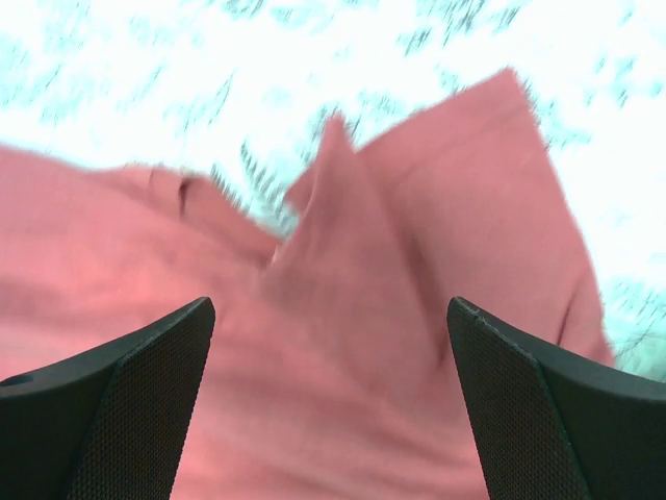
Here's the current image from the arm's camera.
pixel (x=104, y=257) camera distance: 0.239 meters
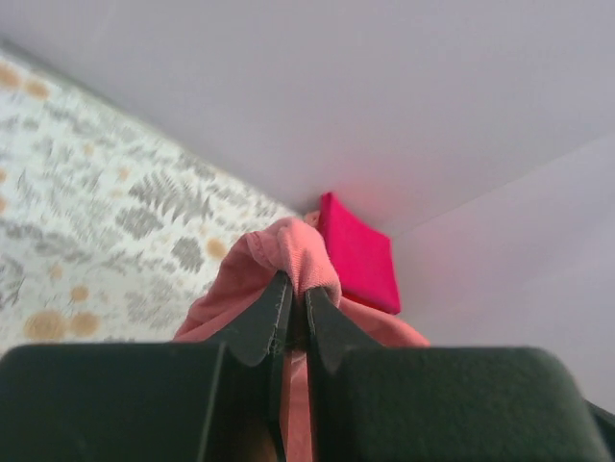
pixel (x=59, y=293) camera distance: 0.446 meters
